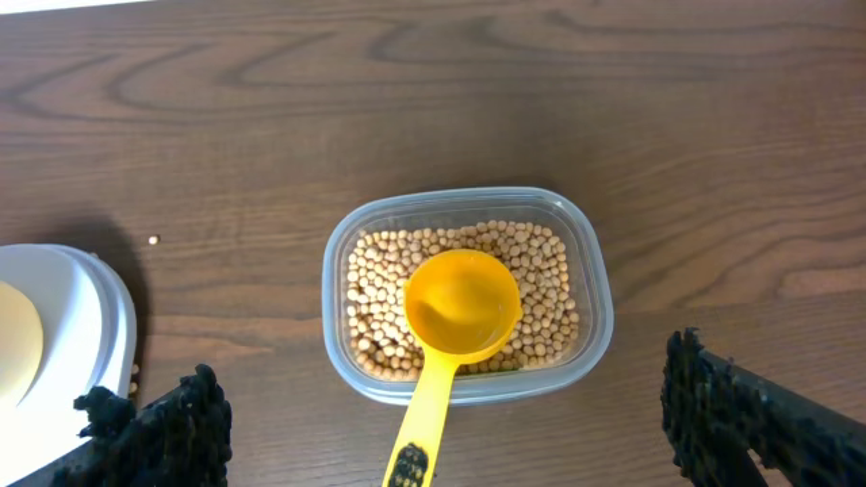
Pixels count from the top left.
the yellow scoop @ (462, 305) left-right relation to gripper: right
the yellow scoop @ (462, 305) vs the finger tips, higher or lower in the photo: higher
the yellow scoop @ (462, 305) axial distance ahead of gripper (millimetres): 144
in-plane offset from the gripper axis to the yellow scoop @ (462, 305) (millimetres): 18 to the right / 68 down
